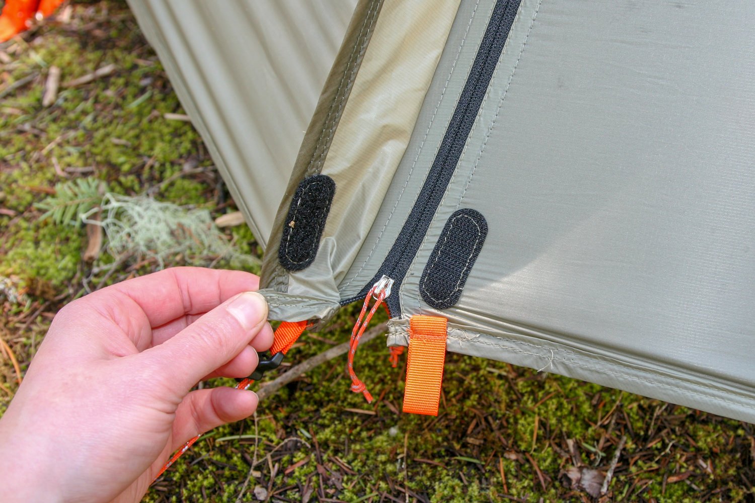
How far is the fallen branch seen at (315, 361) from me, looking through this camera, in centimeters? 46.6cm.
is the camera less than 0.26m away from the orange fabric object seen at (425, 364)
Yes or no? No.
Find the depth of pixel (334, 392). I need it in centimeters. 47.1cm.
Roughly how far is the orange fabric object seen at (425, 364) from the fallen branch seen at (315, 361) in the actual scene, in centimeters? 11.3cm.
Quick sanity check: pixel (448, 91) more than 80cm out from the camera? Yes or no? No.
